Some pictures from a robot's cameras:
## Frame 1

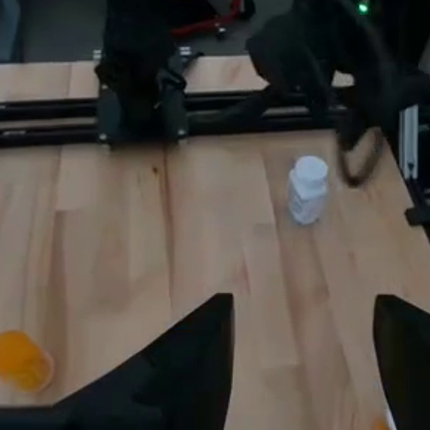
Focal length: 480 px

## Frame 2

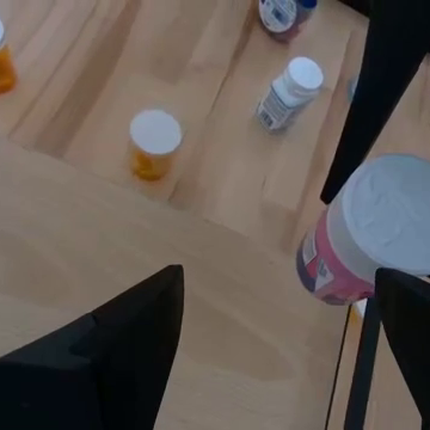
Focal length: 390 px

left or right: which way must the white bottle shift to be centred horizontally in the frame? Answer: Left
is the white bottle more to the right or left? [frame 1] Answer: Right
